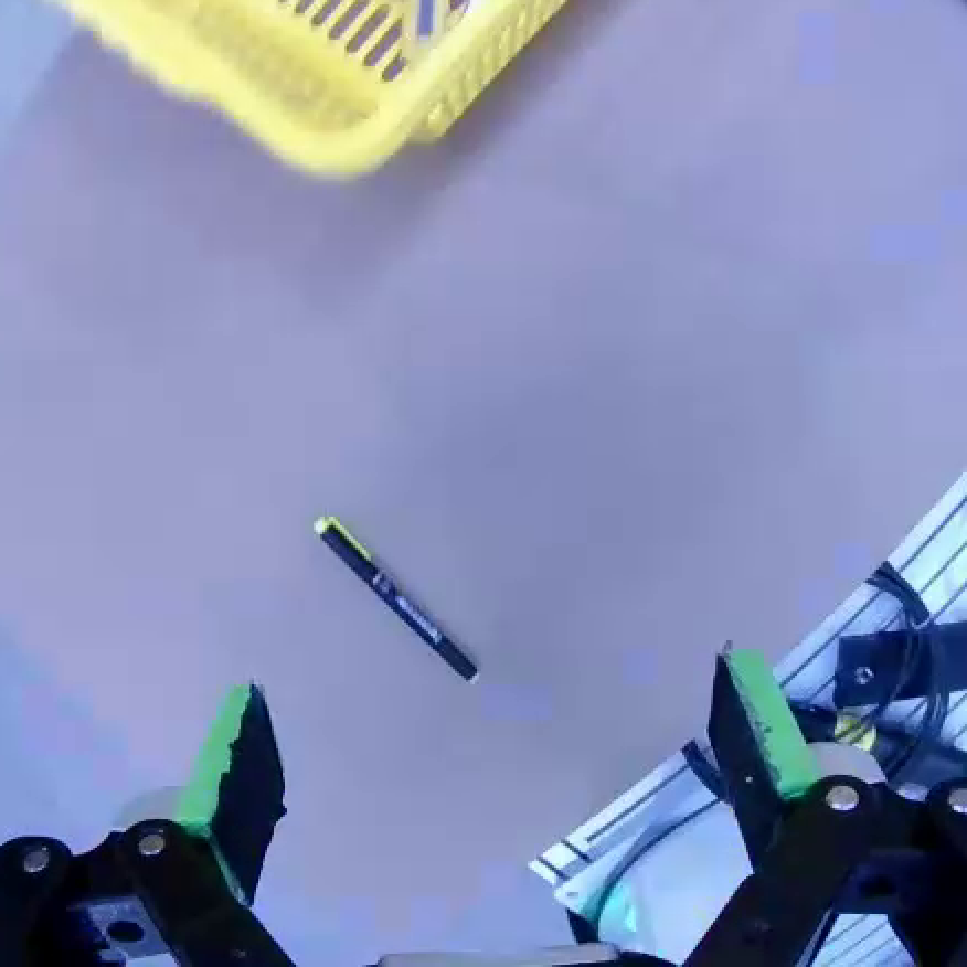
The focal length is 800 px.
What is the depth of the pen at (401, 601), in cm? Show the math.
Physical span ≈ 13.4 cm
Opposite edges: (319, 519), (477, 677)
Apparent span = √((477 - 319)² + (677 - 519)²) = 223 px
Distance from the camera = focal length × physical span / apparent span = 800 × 13.4 / 223 = 48.1 cm
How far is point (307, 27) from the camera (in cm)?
40.8
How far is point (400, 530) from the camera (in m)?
0.46
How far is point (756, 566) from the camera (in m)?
0.43
